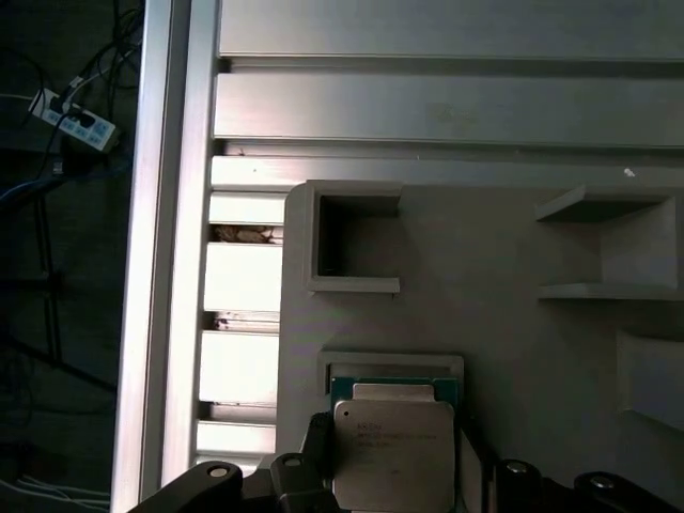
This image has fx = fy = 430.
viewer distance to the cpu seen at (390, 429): 144 millimeters
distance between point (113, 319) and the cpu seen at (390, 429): 1069 millimeters
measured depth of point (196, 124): 198 millimeters
